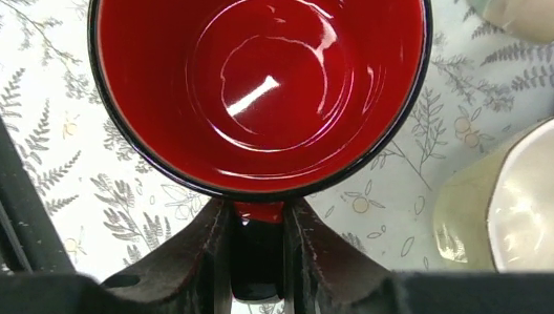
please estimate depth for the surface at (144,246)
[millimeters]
273 millimeters
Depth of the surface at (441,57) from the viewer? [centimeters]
27.9 centimeters
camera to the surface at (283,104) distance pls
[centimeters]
15.6 centimeters
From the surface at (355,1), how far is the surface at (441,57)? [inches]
6.3 inches
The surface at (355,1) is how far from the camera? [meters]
0.140 meters
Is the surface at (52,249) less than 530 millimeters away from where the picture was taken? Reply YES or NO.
YES
